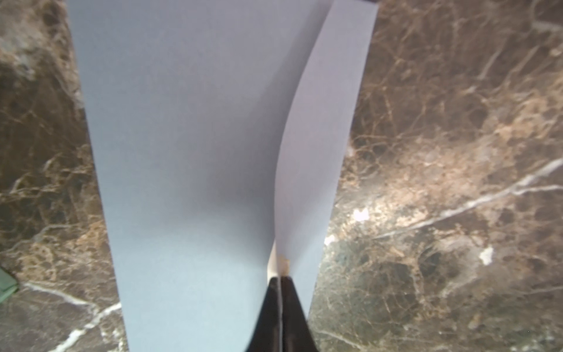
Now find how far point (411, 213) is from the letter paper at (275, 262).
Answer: roughly 7.4 centimetres
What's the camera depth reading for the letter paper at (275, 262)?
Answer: roughly 10.6 centimetres
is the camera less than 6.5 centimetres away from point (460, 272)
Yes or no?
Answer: no
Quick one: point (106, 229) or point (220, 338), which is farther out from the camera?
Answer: point (220, 338)
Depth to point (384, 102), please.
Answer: roughly 8.3 centimetres
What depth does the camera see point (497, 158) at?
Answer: roughly 9.1 centimetres
